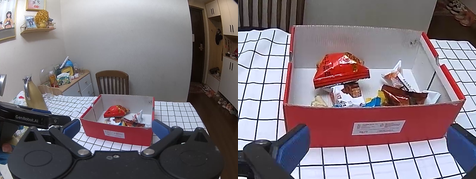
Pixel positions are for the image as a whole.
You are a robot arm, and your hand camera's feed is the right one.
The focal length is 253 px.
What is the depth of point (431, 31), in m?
2.377
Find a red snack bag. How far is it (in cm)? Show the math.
Location: (341, 69)
Edges: (316, 72), (361, 63)
Apparent size = sqrt((361 - 316)^2 + (72 - 63)^2) = 46 px
Actual size ≈ 8.5 cm
Depth = focal length * actual size / apparent size = 253 * 8.5 / 46 = 46.8 cm
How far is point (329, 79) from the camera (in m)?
0.452
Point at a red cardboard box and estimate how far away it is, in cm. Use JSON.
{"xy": [374, 123], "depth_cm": 36.1}
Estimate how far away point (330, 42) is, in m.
0.497
